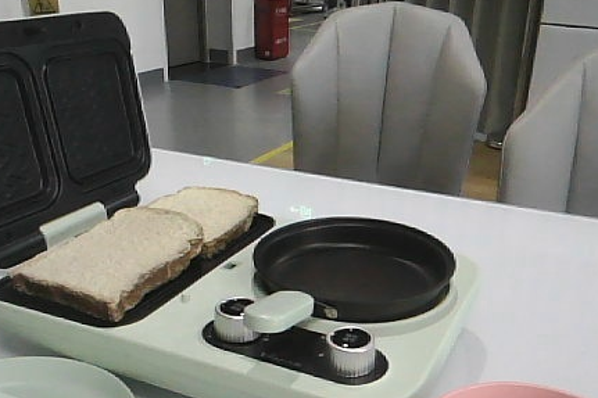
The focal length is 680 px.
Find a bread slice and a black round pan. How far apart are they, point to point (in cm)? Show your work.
Bread slice: pixel (100, 272), depth ≈ 51.6 cm
Black round pan: pixel (365, 269), depth ≈ 58.6 cm
Gap across the image ≈ 20.6 cm
Depth gap = 58.6 - 51.6 = 7.0 cm
Distance = sqrt(gap across the image^2 + depth gap^2) = sqrt(20.6^2 + 7.0^2) = 21.8 cm
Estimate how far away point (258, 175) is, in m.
0.989
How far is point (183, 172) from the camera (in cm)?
98.8
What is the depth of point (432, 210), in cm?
87.6
